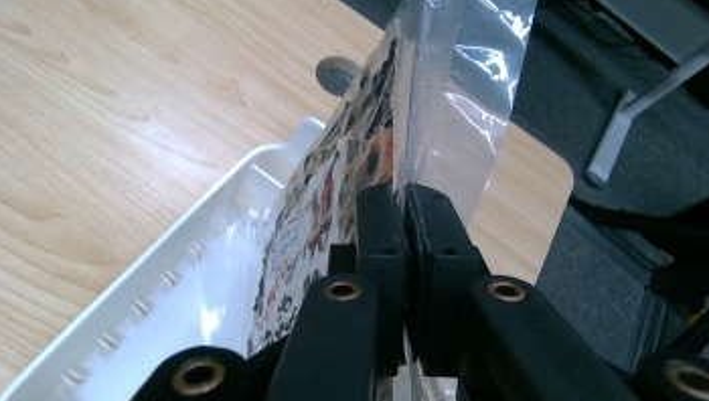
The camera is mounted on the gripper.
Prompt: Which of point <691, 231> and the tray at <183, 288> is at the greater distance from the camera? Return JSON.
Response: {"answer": "point <691, 231>"}

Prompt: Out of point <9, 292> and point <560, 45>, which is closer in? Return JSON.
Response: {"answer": "point <9, 292>"}

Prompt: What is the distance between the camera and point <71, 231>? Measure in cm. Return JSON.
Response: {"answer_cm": 29.7}

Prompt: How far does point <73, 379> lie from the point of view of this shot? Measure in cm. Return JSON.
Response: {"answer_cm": 25.3}

